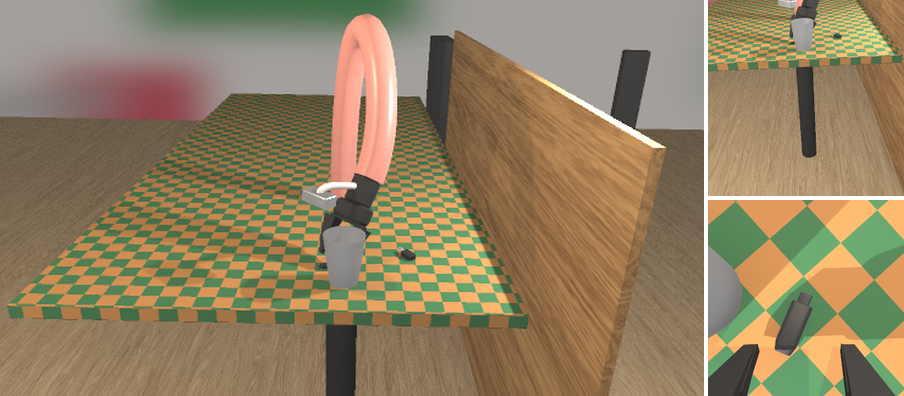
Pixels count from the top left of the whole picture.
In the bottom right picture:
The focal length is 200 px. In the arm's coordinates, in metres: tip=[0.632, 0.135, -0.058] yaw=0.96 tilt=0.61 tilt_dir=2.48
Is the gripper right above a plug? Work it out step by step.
Plug: pixel (793, 324)
Going straight down, the gripper lands at: (800, 343)
Gap right in the image ~ -0.004 m
Gap up in the image ~ 0.014 m
Image right, in the arm's axes = (cos(yaw), sin(yaw)) = (cos(0.96), sin(0.96)) = (0.574, 0.819)
Image up, in the arm's axes = (-sin(yaw), cos(yaw)) = (-0.819, 0.574)
Move = gap right * image right + gap up * image up = -0.004 * (0.574, 0.819) + 0.014 * (-0.819, 0.574) = (-0.014, 0.005) m
Goal = tip + move = (0.632, 0.135) + (-0.014, 0.005) = (0.618, 0.140) m
Distance to move = sqrt((-0.014)**2 + 0.005**2) = 0.015 m
Lined up (within 0.02 m)? 0.015 < 0.02, so yes
